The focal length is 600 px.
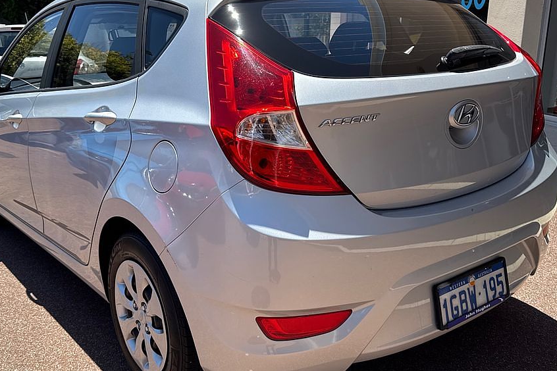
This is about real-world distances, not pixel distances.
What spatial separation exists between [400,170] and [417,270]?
0.35 m

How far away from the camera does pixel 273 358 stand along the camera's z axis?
6.52 ft

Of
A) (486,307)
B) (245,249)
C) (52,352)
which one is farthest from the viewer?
(52,352)

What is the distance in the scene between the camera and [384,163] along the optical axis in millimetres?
2069

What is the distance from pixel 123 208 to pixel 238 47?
807mm

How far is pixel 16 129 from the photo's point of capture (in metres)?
3.42

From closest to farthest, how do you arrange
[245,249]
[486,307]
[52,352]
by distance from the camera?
1. [245,249]
2. [486,307]
3. [52,352]

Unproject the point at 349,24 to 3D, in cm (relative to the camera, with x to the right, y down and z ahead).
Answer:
(27, -62, 234)

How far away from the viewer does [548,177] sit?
8.56 ft

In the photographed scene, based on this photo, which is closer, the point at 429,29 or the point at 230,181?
the point at 230,181

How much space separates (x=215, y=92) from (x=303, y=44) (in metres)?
0.36

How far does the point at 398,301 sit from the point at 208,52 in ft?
3.58

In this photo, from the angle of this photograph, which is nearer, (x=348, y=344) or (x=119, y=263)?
(x=348, y=344)

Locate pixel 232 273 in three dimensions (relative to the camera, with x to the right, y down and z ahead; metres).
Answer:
(-0.15, 0.29, 1.94)

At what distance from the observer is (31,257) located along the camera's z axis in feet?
13.5

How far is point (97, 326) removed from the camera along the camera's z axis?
3.13m

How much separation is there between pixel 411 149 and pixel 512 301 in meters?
1.63

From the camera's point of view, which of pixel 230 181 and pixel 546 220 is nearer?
pixel 230 181

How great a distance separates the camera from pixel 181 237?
6.79 ft

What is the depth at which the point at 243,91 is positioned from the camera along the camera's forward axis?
1.99 meters

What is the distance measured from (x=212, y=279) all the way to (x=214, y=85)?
662 mm

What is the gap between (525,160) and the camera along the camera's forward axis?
2.58 meters

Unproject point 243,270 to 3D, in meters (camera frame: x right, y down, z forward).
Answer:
(-0.11, 0.27, 1.92)
